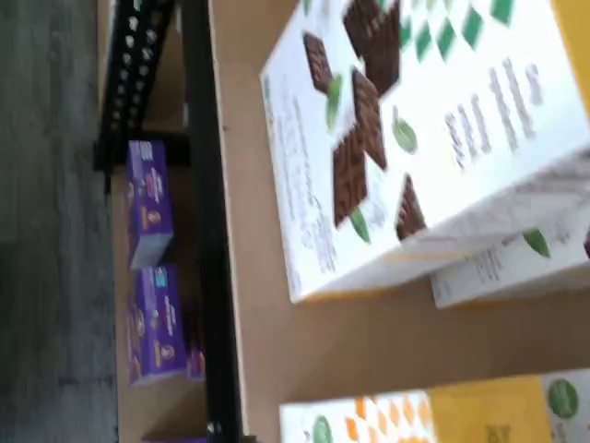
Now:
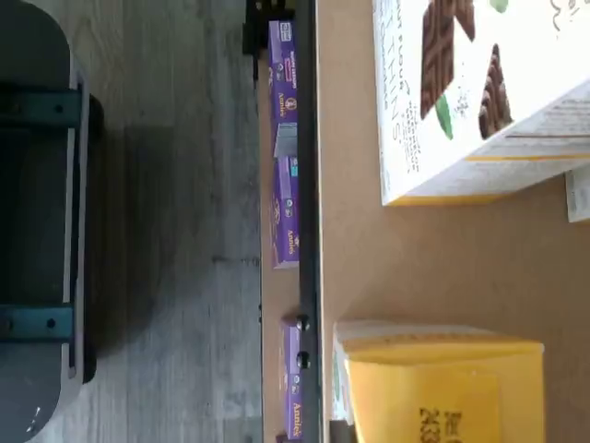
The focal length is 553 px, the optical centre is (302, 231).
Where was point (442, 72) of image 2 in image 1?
[355, 193]
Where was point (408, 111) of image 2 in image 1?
[320, 221]
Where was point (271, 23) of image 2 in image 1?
[131, 142]
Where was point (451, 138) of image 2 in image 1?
[368, 242]
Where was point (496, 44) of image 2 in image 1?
[408, 173]
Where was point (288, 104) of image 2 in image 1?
[151, 217]
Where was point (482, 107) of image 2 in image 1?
[399, 219]
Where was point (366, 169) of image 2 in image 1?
[275, 271]
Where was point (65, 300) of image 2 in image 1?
out of view
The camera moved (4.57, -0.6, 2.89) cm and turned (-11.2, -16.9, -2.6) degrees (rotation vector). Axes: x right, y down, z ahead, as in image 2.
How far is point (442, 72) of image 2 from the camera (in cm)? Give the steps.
In image 1: (355, 193)
Lens distortion: small
With the camera's turn undone = (355, 193) rotated by (11.2, 16.9, 2.6) degrees = (540, 80)
Disparity in x = 540 − 442 = 98 px
Pixels from centre = 540 − 302 = 238 px
Depth = (focal length × move right − pixels from centre × move ahead) / disparity = (553 × 4.57 − 238 × 2.89) / 98 = (2527.21 − 687.82) / 98 = 1839.39 / 98 = 18.8 cm
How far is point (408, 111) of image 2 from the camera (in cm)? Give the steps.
In image 1: (320, 221)
Lens distortion: small
With the camera's turn undone = (320, 221) rotated by (11.2, 16.9, 2.6) degrees = (496, 111)
Disparity in x = 496 − 408 = 88 px
Pixels from centre = 496 − 302 = 194 px
Depth = (focal length × move right − pixels from centre × move ahead) / disparity = (553 × 4.57 − 194 × 2.89) / 88 = (2527.21 − 560.66) / 88 = 1966.55 / 88 = 22.3 cm
